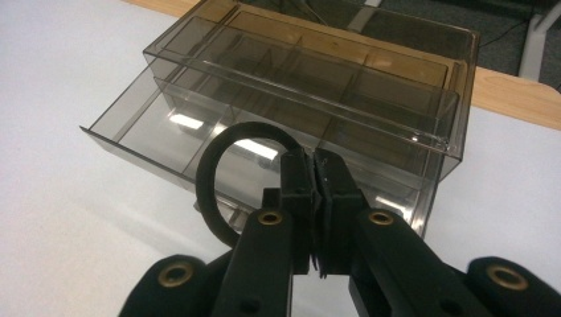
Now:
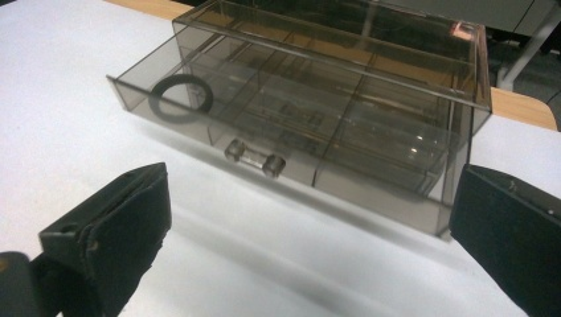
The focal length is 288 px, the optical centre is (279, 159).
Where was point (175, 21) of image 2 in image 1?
[145, 52]
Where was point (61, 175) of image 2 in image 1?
[61, 199]
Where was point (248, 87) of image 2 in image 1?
[224, 116]
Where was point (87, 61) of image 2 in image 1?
[77, 69]
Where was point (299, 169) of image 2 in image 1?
hidden
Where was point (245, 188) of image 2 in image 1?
hidden
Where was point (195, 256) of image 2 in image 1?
hidden
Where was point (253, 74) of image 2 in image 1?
[226, 108]
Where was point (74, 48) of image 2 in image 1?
[63, 53]
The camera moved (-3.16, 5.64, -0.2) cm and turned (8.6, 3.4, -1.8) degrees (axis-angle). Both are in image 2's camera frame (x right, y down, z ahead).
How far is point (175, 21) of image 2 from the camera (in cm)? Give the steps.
In image 1: (145, 52)
Lens distortion: small
Corrected for the turn = (145, 52) rotated by (-8.6, -3.4, 1.8) degrees = (133, 92)
Shift in y = 92 - 21 = 71 px
Pixels from centre = 92 - 159 = -67 px
Depth = (focal length · move down - pixels from centre · move ahead) / shift = (288 · 5.64 - (-67) · (-0.2)) / 71 = (1624.32 - 13.4) / 71 = 1610.92 / 71 = 22.7 cm
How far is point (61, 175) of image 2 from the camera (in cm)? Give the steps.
In image 1: (61, 199)
Lens distortion: small
Corrected for the turn = (61, 199) rotated by (-8.6, -3.4, 1.8) degrees = (23, 240)
Shift in y = 240 - 175 = 65 px
Pixels from centre = 240 - 159 = 81 px
Depth = (focal length · move down - pixels from centre · move ahead) / shift = (288 · 5.64 - 81 · (-0.2)) / 65 = (1624.32 - (-16.2)) / 65 = 1640.52 / 65 = 25.2 cm
